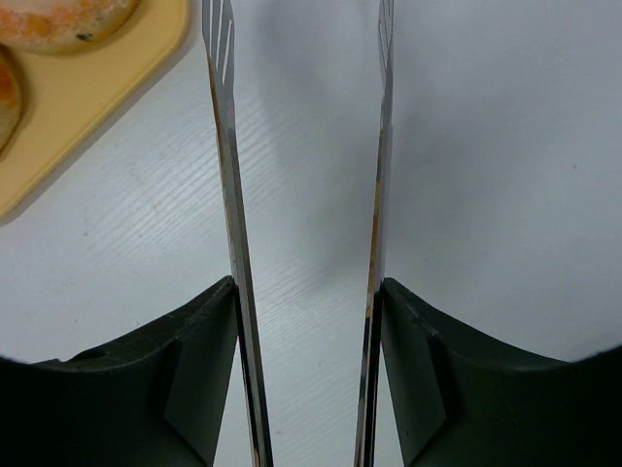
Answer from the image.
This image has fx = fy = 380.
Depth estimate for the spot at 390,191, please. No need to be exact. 24 centimeters
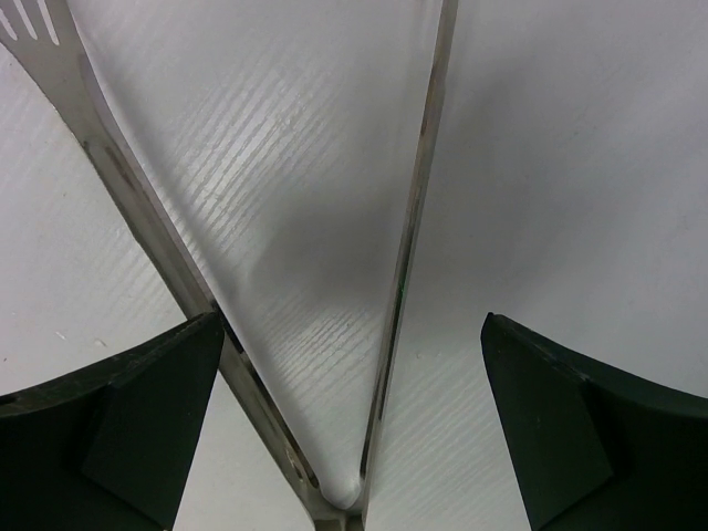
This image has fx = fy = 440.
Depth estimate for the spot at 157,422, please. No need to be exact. 10 centimeters
